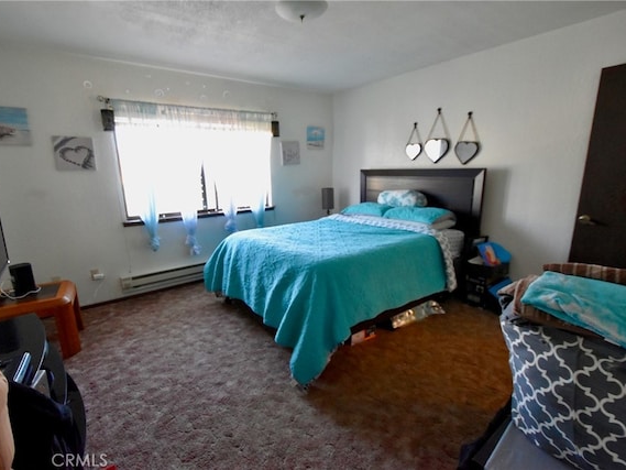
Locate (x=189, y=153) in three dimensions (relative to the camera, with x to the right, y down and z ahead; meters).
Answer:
(-1.36, -0.90, 3.33)

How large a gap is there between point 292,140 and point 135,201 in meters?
2.08

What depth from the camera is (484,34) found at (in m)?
2.54

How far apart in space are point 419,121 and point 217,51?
2.22 metres

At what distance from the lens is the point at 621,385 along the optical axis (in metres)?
0.82

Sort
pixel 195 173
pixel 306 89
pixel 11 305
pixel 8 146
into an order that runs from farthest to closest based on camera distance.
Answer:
1. pixel 306 89
2. pixel 195 173
3. pixel 8 146
4. pixel 11 305

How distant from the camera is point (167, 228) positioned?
11.0 feet

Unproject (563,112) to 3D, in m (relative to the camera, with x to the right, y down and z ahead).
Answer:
(1.98, -0.97, 2.51)

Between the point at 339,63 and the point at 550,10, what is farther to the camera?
the point at 339,63

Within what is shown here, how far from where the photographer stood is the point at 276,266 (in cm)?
221

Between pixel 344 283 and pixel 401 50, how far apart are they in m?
2.21

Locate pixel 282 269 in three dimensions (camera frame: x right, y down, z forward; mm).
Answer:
(-220, 241, 2157)

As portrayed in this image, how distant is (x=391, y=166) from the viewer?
385 cm

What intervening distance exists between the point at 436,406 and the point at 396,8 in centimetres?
245

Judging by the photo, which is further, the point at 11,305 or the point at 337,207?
the point at 337,207

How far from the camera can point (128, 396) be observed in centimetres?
177

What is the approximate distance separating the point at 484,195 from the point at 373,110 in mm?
1742

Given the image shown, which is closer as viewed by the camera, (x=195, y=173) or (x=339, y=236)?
(x=339, y=236)

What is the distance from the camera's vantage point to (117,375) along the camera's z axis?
1949 mm

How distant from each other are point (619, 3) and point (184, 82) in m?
3.55

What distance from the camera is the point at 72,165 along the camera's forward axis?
2726mm

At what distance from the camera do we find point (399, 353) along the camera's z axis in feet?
7.20

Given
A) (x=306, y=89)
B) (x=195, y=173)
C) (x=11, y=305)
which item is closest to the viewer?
(x=11, y=305)
